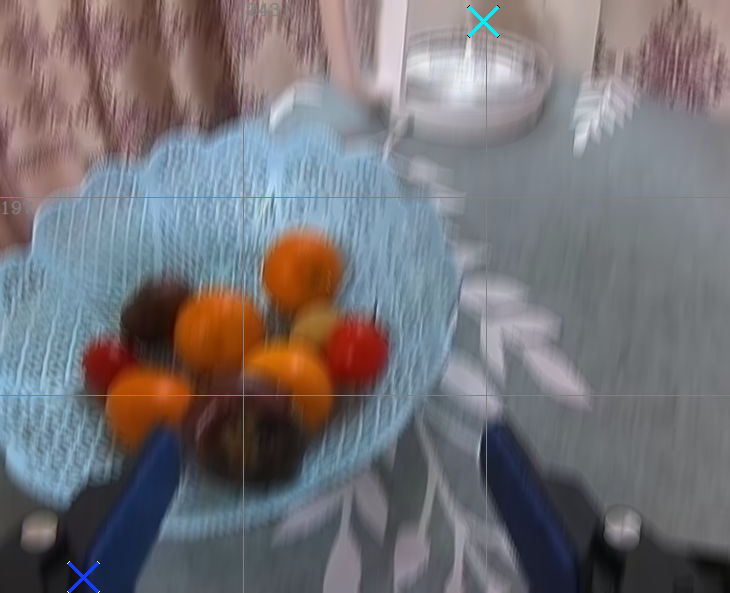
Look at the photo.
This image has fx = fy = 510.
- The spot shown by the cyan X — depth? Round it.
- 36 cm.
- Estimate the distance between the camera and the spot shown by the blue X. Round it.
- 6 cm.
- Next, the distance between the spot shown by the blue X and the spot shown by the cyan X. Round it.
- 43 cm.
